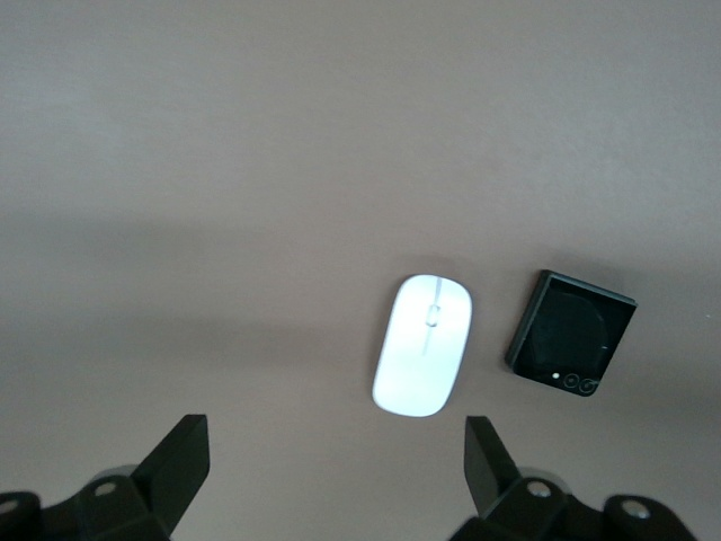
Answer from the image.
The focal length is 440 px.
1. So which is further, point column 176, row 79 or point column 622, row 436?
point column 622, row 436
2. How far into the scene is point column 39, row 225, counting from the camera? Answer in centimetres. Leave out the unit.
32.1
3. Estimate the distance between the camera and point column 589, row 185. Answer in centimetres. Leave out the unit.
31.9
4. For the log: distance between point column 183, row 290 and point column 261, row 461? Answer in centimetres. Leave out the unit.
15.5
5. At what distance from the camera does point column 183, row 290 appear? Answer in centimetres. Leave out the unit.
33.1
6. How far is point column 508, row 80 located from point column 589, row 185? Answer in centimetres. Leave out the unit.
9.7
7. What's the camera depth reading for point column 261, row 461? Answer in centimetres. Leave out the unit.
35.9
